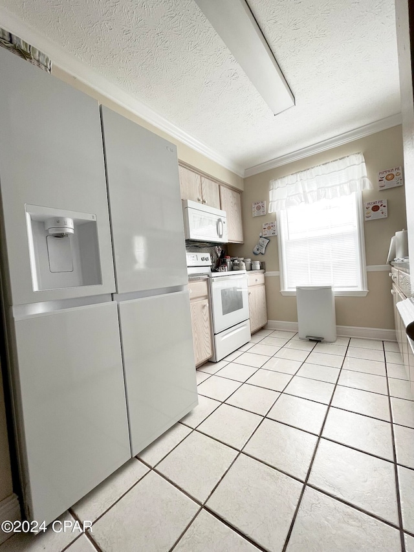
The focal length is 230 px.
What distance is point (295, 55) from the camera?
1701 millimetres

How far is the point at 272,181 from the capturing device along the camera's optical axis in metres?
3.34

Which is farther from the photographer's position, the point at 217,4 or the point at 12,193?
the point at 217,4

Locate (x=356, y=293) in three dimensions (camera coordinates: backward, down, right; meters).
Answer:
(-2.85, 0.22, 1.87)

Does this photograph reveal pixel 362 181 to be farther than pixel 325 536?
Yes

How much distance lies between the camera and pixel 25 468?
833 mm

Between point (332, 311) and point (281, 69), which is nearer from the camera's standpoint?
point (281, 69)

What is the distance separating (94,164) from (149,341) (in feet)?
3.08

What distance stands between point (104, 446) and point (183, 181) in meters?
2.41

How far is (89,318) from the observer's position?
1026 mm

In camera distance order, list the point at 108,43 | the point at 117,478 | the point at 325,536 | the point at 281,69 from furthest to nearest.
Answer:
1. the point at 281,69
2. the point at 108,43
3. the point at 117,478
4. the point at 325,536

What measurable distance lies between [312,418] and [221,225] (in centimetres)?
225

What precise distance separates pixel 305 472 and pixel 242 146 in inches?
127

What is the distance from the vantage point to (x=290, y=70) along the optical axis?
184 centimetres

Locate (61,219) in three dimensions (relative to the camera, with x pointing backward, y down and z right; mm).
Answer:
(-954, -238, -609)

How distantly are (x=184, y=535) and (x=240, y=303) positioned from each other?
2.12 metres

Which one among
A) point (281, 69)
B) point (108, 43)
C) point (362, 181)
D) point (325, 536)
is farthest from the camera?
point (362, 181)

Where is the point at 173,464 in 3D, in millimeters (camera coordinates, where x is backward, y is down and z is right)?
(-1168, 967, -170)

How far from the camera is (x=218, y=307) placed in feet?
7.95

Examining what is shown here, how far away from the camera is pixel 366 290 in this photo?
2.78 meters

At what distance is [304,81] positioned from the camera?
1.96m

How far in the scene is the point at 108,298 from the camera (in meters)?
1.13

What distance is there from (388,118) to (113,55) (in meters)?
2.84
